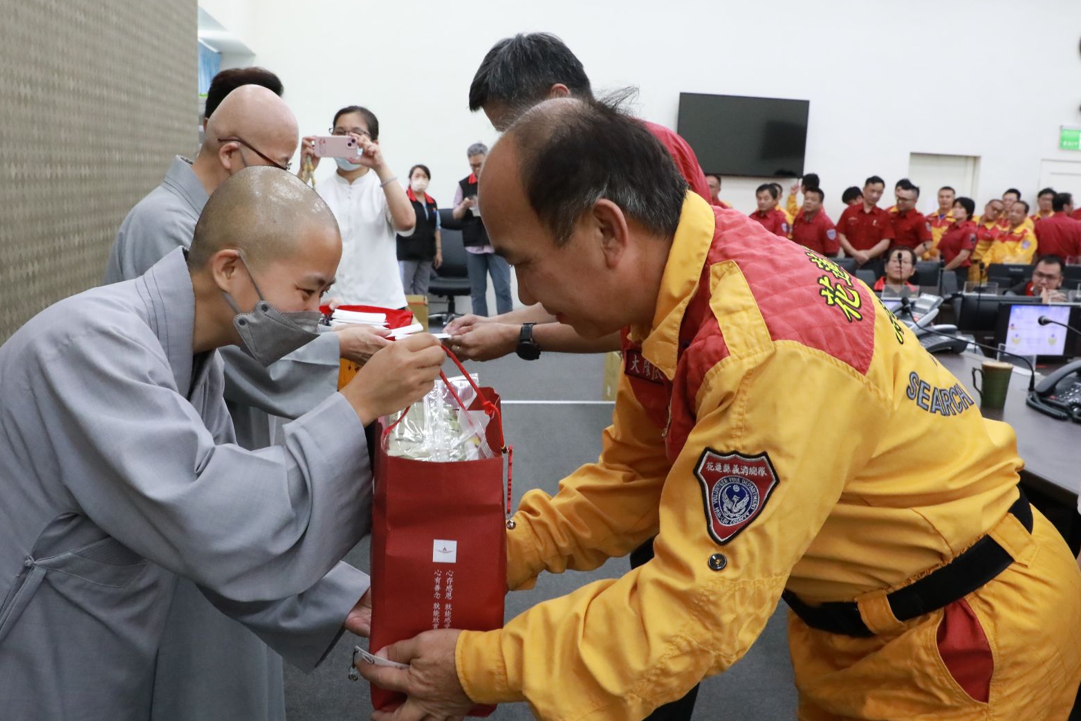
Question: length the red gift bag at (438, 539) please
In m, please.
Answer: That's around 0.412 m.

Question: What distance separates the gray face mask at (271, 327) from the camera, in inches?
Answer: Roughly 57.2 in.

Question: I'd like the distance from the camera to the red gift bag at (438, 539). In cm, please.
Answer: Estimated at 136.2 cm.

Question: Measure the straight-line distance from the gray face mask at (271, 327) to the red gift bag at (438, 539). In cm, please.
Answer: Roughly 34.6 cm.

